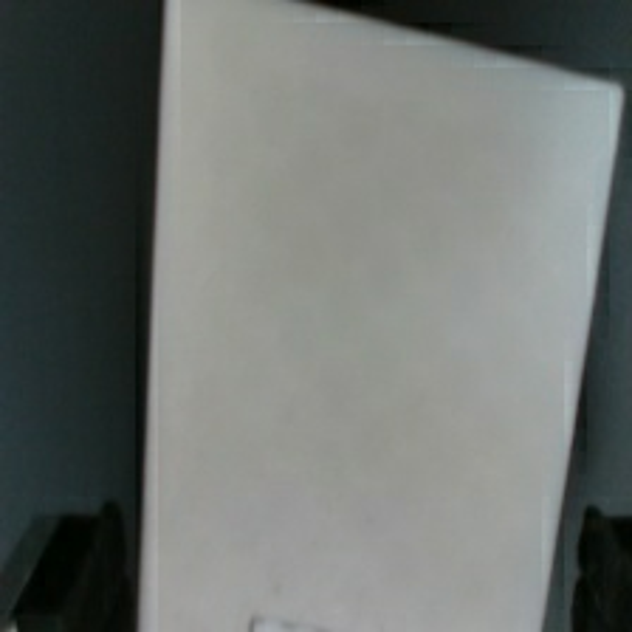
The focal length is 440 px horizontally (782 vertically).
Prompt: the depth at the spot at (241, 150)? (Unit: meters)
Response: ~0.059m.

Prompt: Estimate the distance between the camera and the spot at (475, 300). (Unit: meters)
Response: ~0.060m.

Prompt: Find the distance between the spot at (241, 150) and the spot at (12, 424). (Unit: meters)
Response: ~0.069m.

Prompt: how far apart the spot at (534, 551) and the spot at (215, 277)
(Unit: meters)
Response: ~0.050m.

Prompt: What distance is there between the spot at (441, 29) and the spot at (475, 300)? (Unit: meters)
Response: ~0.039m.

